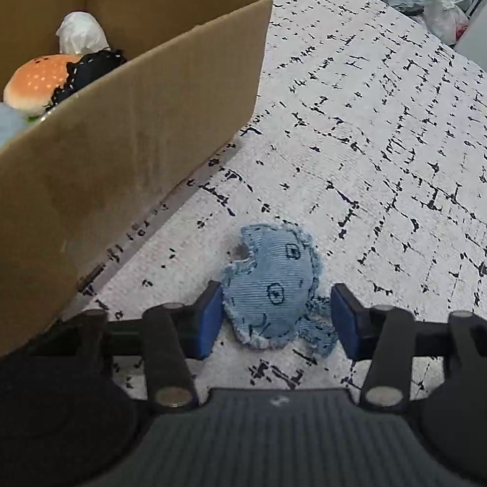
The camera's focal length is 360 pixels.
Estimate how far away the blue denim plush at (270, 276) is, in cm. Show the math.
Real span ≈ 5.8 cm
Edges: (260, 224), (284, 344)
Apparent span = √((284 - 260)² + (344 - 224)²) = 122 px
Depth = focal length × real span / apparent span = 360 × 5.8 / 122 = 17.1 cm
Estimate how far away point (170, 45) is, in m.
0.102
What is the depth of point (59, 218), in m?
0.096
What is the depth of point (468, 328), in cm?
8.2
